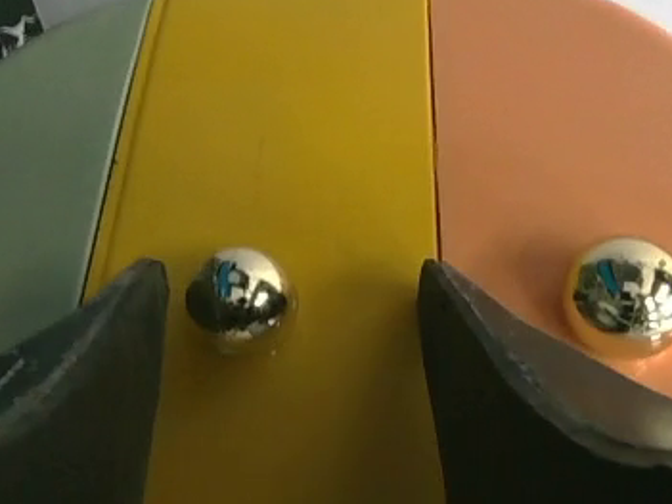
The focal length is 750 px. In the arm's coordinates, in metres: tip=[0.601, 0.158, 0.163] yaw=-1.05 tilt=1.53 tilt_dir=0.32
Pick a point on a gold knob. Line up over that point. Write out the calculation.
Gold knob: at (240, 296)
Going straight down, the gripper lands at: (297, 280)
Error right in the image ≈ -0.007 m
Error up in the image ≈ -0.005 m
Image right, in the arm's axes = (cos(yaw), sin(yaw)) = (cos(-1.05), sin(-1.05)) = (0.498, -0.867)
Image up, in the arm's axes = (-sin(yaw), cos(yaw)) = (0.867, 0.498)
Move = error right × image right + error up × image up = -0.007 × (0.498, -0.867) + (-0.005) × (0.867, 0.498) = (-0.008, 0.004) m
Target = tip + move = (0.601, 0.158) + (-0.008, 0.004) = (0.593, 0.162) m
Distance to move = √((-0.008)² + 0.004²) = 0.009 m
Already lined up (within 0.02 m)? 0.009 < 0.02, so yes
